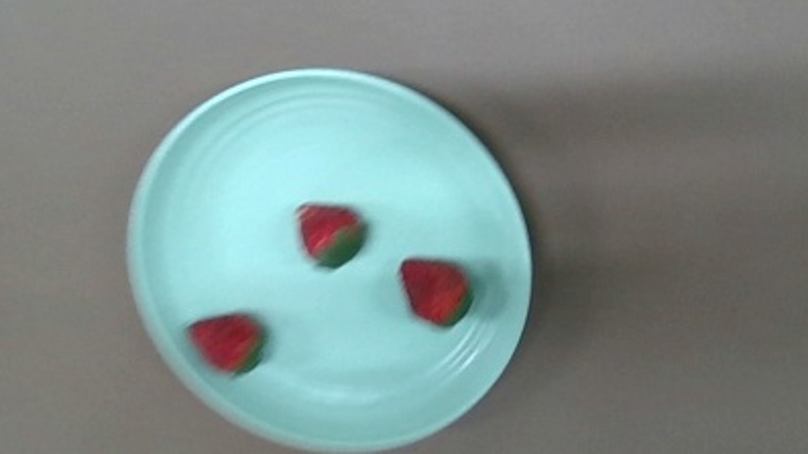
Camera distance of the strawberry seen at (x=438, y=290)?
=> approx. 37cm
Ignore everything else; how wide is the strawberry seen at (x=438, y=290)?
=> approx. 3cm
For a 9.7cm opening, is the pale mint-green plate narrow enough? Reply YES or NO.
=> NO
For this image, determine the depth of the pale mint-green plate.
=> approx. 42cm
